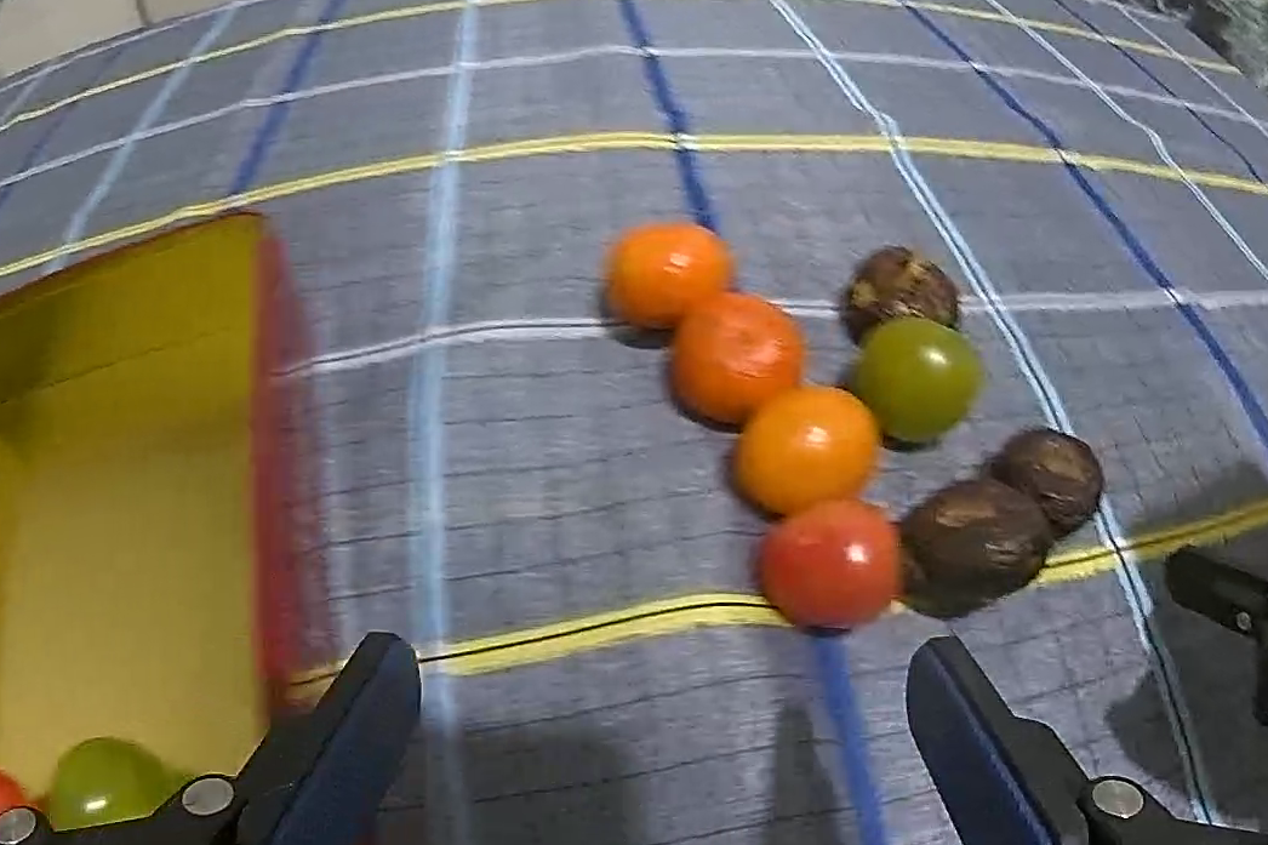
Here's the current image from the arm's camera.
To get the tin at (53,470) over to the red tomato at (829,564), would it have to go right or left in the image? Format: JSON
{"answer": "right"}
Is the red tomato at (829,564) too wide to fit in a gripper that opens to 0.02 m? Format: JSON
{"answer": true}
